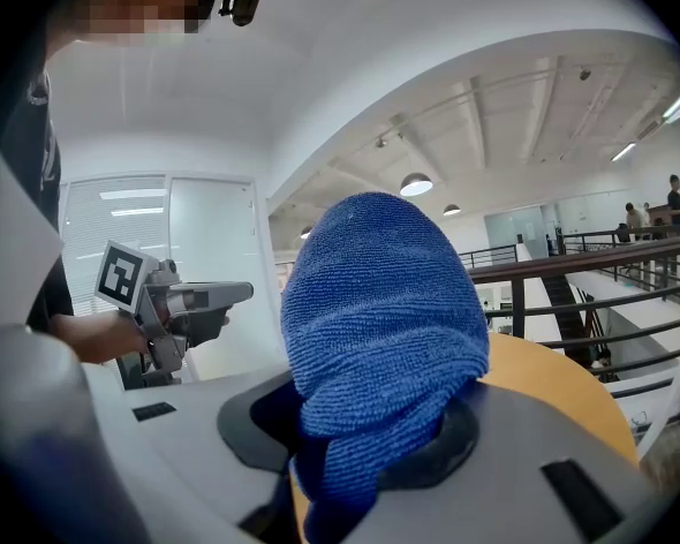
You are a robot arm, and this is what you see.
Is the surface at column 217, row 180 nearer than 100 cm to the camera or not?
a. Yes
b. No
b
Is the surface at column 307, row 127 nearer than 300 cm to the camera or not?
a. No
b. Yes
b
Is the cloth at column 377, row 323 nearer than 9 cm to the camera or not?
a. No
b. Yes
b
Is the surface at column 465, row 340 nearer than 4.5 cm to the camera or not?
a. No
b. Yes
a
